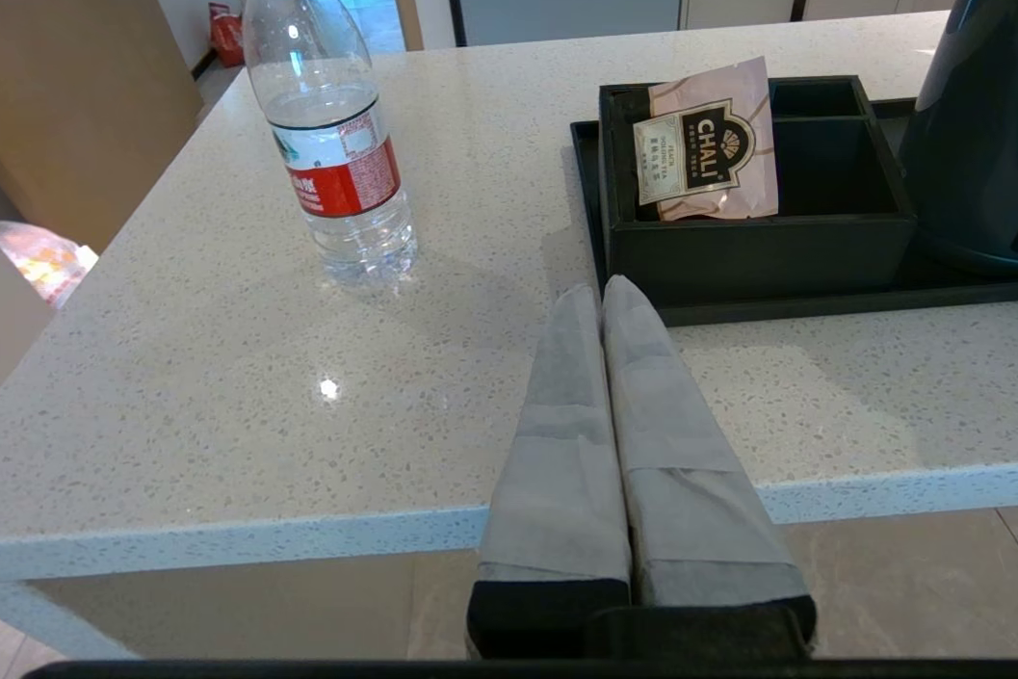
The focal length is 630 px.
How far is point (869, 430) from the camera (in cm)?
31.3
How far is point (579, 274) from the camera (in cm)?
41.1
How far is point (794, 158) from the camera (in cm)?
38.9
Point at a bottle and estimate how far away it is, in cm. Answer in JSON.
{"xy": [337, 149], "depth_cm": 33.8}
